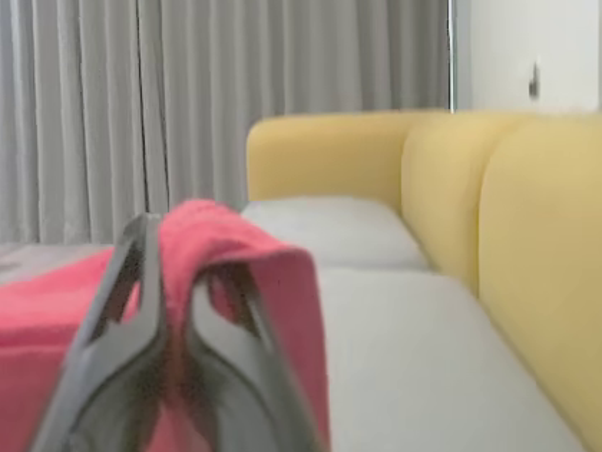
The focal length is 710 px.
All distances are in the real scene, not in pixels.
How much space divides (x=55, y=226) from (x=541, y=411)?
3.268 metres

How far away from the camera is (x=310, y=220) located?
7.208 feet

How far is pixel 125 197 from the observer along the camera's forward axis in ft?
12.084

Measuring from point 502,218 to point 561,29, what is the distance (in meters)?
0.836

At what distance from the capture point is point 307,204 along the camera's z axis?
248.6 cm

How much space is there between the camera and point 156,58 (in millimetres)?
3588

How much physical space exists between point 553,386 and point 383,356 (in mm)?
229

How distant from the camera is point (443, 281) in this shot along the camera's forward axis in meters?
1.487

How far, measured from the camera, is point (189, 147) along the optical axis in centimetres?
365.6

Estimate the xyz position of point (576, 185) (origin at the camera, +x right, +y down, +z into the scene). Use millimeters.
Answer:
(351, -54, 991)

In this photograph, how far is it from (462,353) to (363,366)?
0.553 ft

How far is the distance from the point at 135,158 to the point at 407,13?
1552mm

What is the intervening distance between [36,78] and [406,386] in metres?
3.266

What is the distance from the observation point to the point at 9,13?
11.688ft

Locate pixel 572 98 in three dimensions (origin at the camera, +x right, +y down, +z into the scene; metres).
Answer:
(0.671, -0.325, 1.906)

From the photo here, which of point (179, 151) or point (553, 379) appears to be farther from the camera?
point (179, 151)

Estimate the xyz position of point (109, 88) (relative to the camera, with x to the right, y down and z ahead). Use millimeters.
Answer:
(-1011, -729, 3615)

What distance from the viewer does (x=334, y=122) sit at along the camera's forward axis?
2.834 meters

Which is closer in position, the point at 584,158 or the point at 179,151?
the point at 584,158

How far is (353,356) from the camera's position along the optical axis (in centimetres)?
99.6
